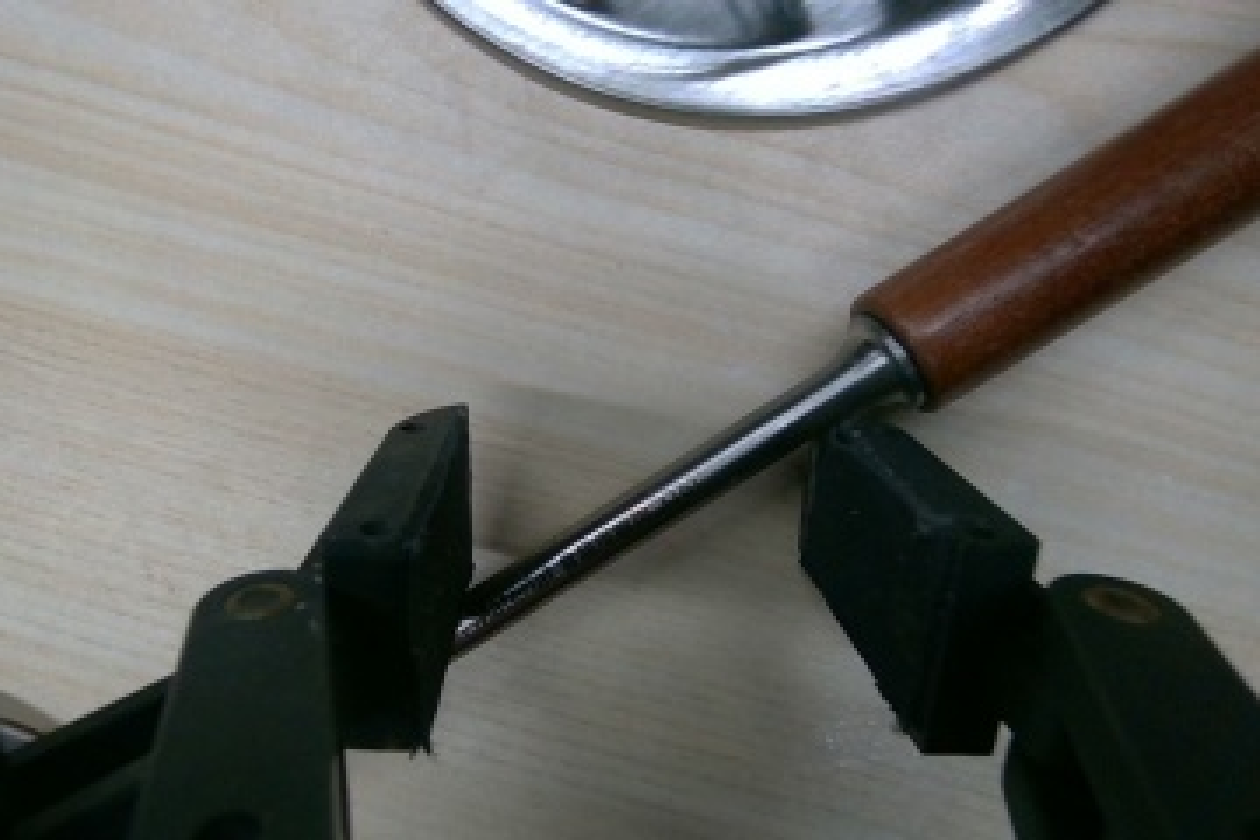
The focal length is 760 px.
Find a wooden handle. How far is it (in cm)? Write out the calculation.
Pixel: (1216, 159)
Edges: (1082, 162), (1152, 275)
Apparent size = √((1152 - 1082)² + (275 - 162)²) = 133 px
Physical size ≈ 1.7 cm
Depth = focal length × physical size / apparent size = 760 × 1.7 / 133 = 9.7 cm
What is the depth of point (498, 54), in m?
0.11
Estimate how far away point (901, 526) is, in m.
0.07
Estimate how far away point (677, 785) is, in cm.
11.4
